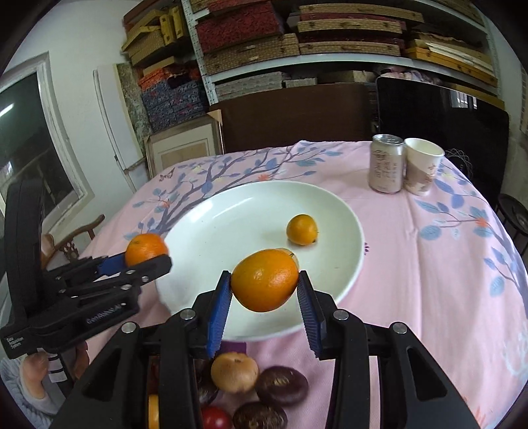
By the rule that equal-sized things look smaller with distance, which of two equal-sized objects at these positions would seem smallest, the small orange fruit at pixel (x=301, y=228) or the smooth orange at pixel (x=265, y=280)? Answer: the small orange fruit
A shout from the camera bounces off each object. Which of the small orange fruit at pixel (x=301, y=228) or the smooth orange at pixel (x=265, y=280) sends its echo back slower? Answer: the small orange fruit
